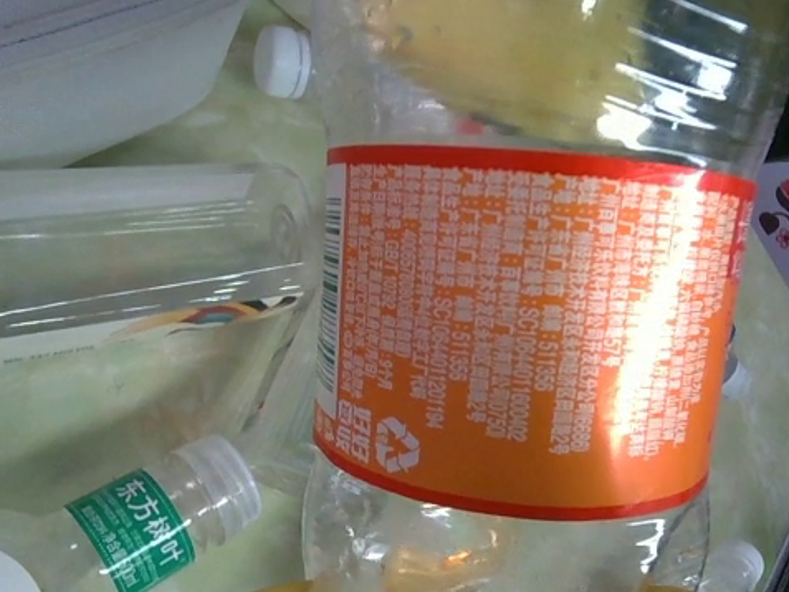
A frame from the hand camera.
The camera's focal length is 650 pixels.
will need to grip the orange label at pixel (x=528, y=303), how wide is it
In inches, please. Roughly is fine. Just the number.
2
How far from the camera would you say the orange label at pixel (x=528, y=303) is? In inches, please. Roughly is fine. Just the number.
3
